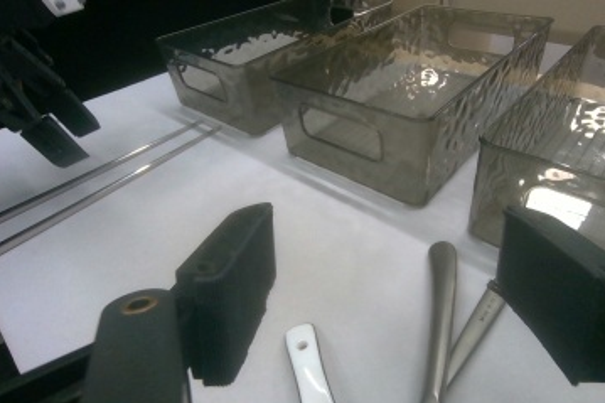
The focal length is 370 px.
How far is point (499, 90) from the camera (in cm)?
32.1
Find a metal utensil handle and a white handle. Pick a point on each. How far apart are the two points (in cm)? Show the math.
Metal utensil handle: at (442, 252), depth ≈ 24.1 cm
White handle: at (302, 348), depth ≈ 20.4 cm
Difference across the image ≈ 10.0 cm
Depth difference = 24.1 - 20.4 = 3.7 cm
Total distance = sqrt(difference across the image^2 + depth difference^2) = sqrt(10.0^2 + 3.7^2) = 10.7 cm
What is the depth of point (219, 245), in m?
0.078
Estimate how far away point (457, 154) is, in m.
0.297
